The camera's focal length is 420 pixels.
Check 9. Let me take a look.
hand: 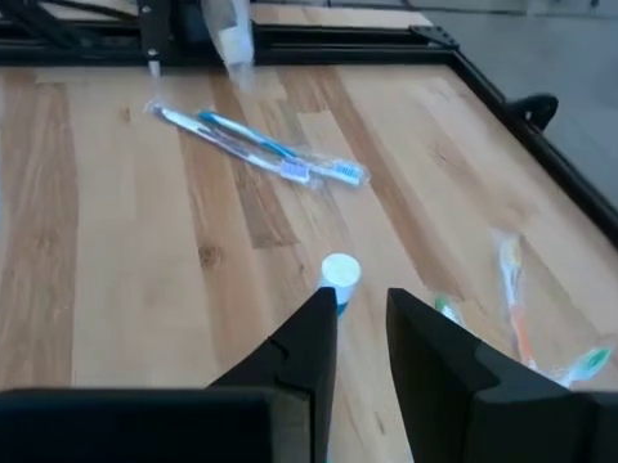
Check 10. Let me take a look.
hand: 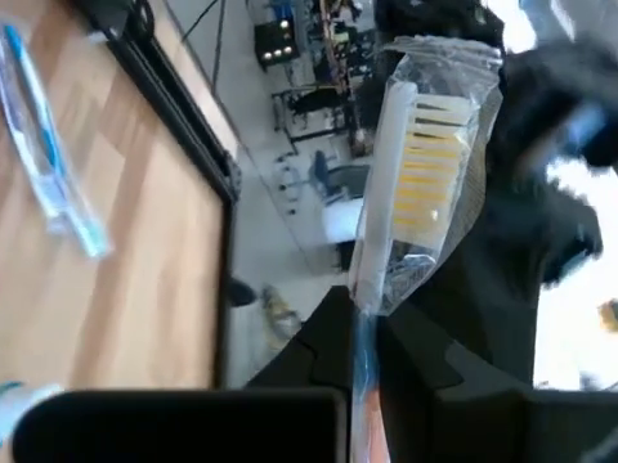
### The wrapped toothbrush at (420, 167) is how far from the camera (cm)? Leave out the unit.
9.4

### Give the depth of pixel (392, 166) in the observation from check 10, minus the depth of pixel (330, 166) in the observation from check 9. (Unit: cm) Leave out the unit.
-32.7

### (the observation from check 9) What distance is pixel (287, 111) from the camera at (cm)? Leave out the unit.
47.8

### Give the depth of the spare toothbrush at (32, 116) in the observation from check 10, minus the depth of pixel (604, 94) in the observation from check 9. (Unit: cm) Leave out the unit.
-232.0

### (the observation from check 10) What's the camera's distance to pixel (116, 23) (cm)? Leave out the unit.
42.6

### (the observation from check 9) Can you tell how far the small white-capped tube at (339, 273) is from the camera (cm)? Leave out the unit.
23.1

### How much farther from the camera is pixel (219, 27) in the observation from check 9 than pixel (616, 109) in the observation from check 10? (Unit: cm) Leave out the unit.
31.1

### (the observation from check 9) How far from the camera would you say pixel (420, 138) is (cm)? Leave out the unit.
48.5

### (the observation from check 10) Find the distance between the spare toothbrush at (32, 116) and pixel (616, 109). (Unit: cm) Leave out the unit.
36.9

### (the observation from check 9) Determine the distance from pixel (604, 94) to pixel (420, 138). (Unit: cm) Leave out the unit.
291.7

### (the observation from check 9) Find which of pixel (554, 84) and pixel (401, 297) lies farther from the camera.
pixel (554, 84)

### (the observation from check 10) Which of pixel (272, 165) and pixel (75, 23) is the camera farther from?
pixel (272, 165)

